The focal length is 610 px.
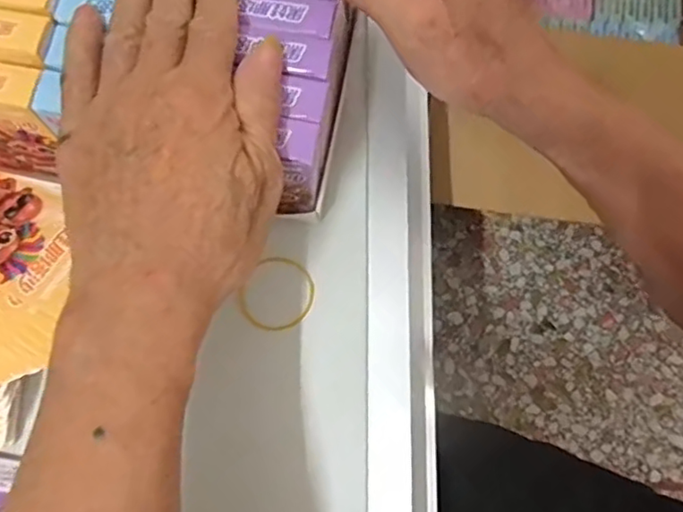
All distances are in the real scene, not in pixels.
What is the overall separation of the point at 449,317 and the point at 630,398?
0.322 meters

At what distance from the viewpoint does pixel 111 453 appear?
0.199m

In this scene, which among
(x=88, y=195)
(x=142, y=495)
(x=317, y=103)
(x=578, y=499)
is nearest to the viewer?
(x=142, y=495)

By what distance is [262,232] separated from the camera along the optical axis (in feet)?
0.823

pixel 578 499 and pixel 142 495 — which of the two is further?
pixel 578 499

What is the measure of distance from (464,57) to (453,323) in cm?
78.3

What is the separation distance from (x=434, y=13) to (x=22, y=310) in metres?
0.254

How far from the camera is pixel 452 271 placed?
1031mm

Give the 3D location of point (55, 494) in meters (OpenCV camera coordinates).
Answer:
(-0.091, 0.076, 0.194)

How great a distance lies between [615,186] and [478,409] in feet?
2.483

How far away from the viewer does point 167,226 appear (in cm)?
23.2

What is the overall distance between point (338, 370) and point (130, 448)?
157 millimetres

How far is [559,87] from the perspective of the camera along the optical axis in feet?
0.917

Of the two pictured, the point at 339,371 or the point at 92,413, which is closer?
the point at 92,413

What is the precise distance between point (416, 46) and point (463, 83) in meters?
0.027

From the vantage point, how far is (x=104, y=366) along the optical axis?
8.32 inches

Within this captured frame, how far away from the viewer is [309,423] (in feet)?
1.103

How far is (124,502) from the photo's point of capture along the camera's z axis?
0.194m

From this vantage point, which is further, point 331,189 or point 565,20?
point 565,20

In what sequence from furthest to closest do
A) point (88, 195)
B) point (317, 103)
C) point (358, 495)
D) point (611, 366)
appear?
point (611, 366)
point (358, 495)
point (317, 103)
point (88, 195)

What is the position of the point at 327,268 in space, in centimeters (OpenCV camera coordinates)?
(-0.8, 0.7, 35.6)

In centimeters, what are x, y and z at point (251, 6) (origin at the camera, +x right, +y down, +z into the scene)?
(-4.2, -11.7, 28.5)

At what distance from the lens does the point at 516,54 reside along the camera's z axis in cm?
27.0
